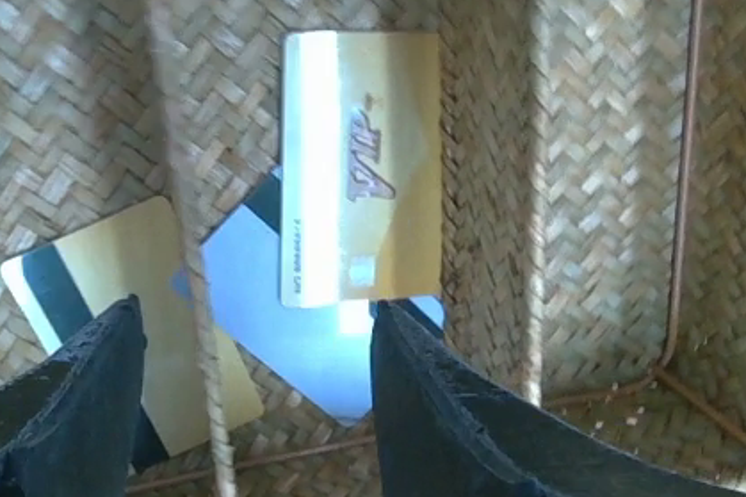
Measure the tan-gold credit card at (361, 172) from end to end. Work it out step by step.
Actual size ≈ 8.4 cm
Edges: (360, 299), (363, 33)
Size in the image = √((363 - 360)² + (299 - 33)²) = 266 px
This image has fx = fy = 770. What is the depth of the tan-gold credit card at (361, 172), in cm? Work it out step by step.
Depth = focal length · actual size / size in the image = 770 · 8.4 / 266 = 24.3 cm
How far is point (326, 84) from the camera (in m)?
0.227
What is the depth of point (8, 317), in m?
0.234
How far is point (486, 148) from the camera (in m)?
0.213
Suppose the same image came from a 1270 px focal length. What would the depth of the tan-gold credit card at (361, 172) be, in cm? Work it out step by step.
Depth = focal length · actual size / size in the image = 1270 · 8.4 / 266 = 40.1 cm
